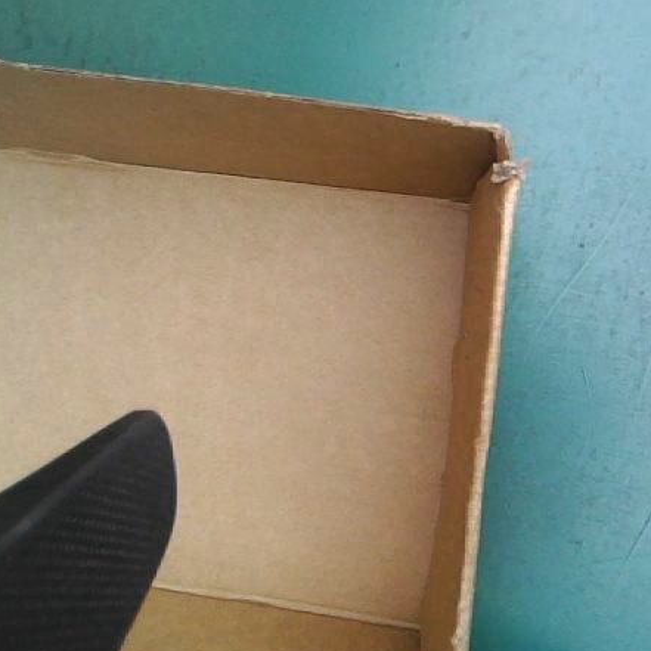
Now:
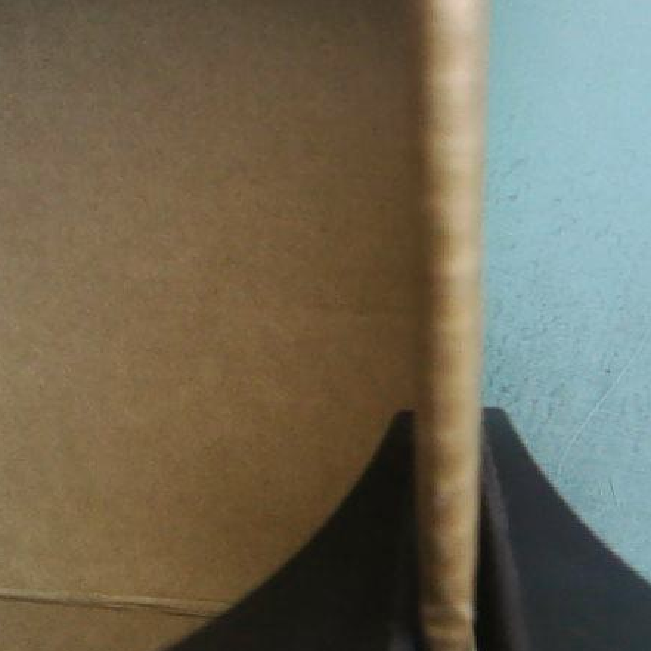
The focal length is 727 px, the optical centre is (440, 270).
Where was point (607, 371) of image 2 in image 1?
[581, 244]
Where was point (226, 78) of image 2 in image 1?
out of view
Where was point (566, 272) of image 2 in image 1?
[532, 127]
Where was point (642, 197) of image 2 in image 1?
[628, 22]
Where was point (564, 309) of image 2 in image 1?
[530, 173]
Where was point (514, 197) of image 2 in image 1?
[468, 34]
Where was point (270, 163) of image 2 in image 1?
out of view
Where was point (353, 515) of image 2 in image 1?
on the gripper
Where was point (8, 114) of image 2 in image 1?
out of view
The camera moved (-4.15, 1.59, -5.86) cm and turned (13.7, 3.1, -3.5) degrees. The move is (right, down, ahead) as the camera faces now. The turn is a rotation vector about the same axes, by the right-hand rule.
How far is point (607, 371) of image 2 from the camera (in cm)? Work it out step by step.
In image 1: (581, 244)
Lens distortion: small
Corrected for the turn = (581, 244) rotated by (-13.7, -3.1, 3.5) degrees = (539, 427)
Parallax in x = 539 − 607 = -68 px
Pixels from centre = 539 − 440 = 99 px
Depth = (focal length × move right − pixels from centre × move ahead) / parallax = (727 × (-4.15) − 99 × (-5.86)) / (-68) = (-3017.05 − (-580.14)) / (-68) = -2436.91 / (-68) = 35.8 cm
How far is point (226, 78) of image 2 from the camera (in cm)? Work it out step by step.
In image 1: out of view, so can't triangulate
Depth by eye ≈ 15.5 cm
